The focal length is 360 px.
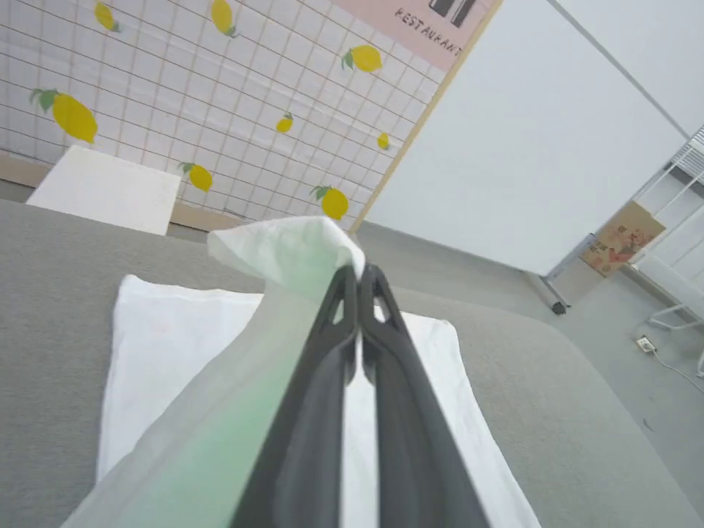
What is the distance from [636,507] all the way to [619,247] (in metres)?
2.506

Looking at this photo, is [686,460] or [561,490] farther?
[686,460]

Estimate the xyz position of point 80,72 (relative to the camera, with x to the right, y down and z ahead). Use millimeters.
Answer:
(-510, -360, 638)

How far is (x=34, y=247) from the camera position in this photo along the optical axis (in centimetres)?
30.5

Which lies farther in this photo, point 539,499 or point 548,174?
point 548,174

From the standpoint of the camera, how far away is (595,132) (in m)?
1.186

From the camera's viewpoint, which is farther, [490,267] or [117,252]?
[490,267]

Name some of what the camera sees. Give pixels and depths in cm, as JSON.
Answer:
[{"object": "shirt", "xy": [173, 345], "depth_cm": 29.5}, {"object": "white box", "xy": [100, 191], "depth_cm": 67.9}]

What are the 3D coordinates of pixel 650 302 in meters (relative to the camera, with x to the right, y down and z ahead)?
(2.220, 0.286, 2.647)

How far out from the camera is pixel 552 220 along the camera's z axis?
1.453 meters

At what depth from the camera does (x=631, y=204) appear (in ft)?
7.395

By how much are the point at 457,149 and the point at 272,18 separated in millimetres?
685

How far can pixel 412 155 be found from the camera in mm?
1107

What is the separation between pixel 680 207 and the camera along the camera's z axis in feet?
8.520

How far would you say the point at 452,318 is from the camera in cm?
55.4

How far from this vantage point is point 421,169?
1.150m

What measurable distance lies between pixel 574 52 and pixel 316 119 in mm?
776

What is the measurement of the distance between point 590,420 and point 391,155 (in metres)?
0.676
